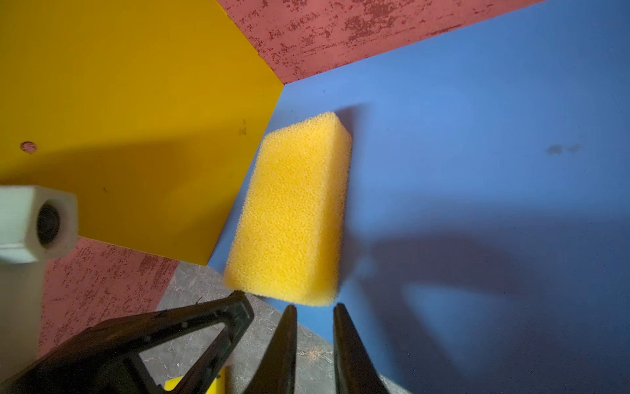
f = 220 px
The length of the small yellow sponge is about 11.0 centimetres.
From the viewpoint of this photo, the small yellow sponge is 12.1 centimetres away.
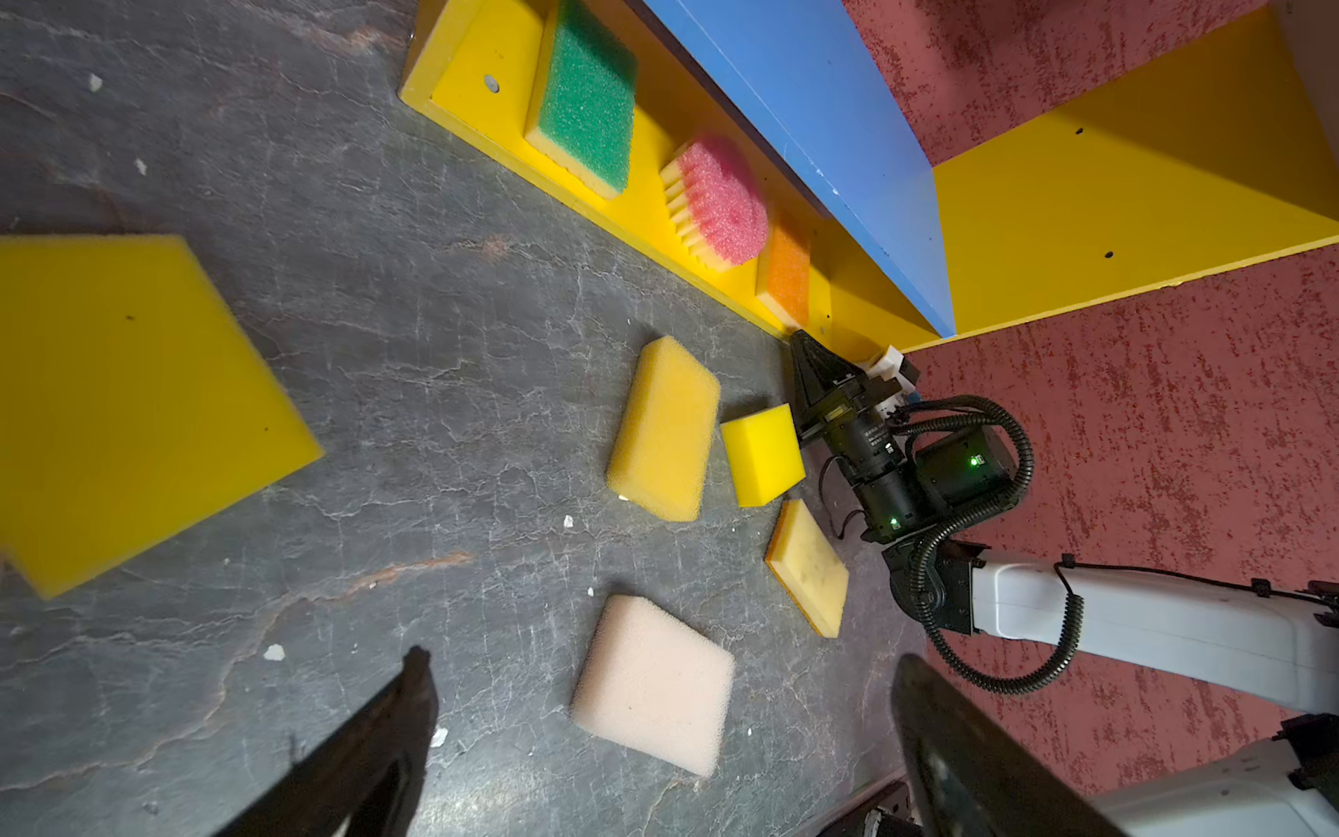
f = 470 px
From the viewpoint of this photo, the golden rectangular foam sponge at [150, 423] is 14.2 centimetres away.
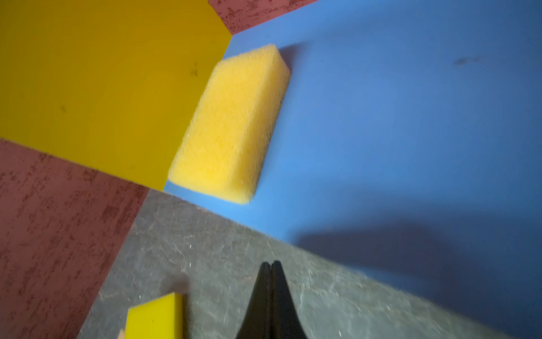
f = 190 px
From the viewpoint of this photo, the small yellow sponge at [221, 153] is 12.7 centimetres away.
